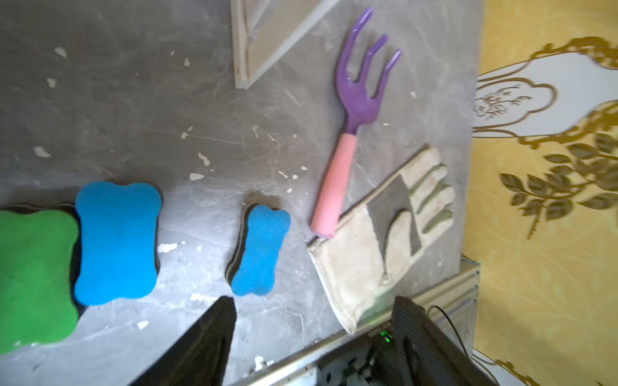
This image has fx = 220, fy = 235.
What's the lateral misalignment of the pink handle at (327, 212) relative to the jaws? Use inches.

right 0.7

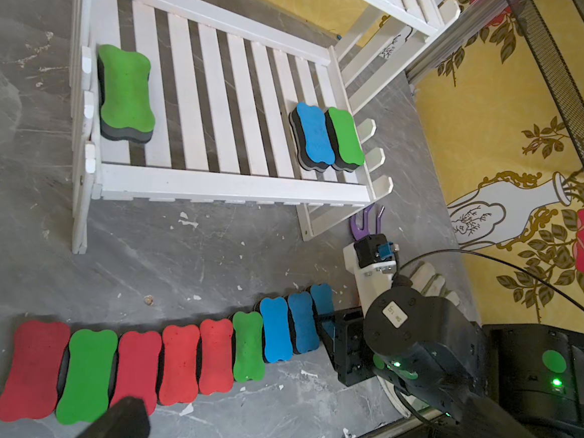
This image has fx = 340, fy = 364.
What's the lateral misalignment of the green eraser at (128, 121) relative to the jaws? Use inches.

left 5.0

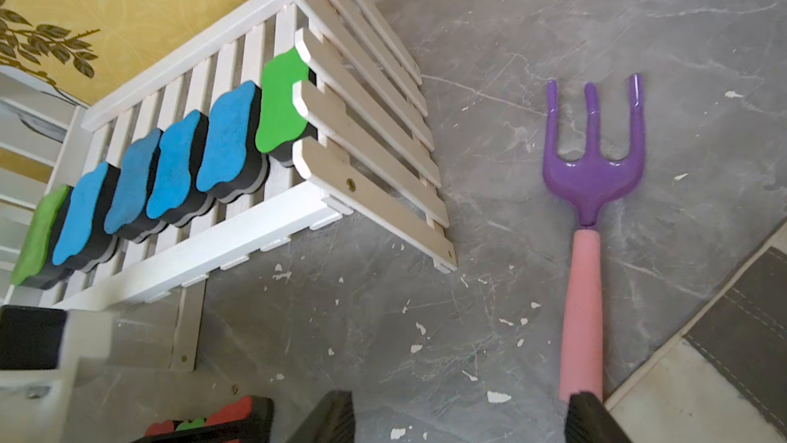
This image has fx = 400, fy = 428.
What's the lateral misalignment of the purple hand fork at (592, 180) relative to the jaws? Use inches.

right 3.9

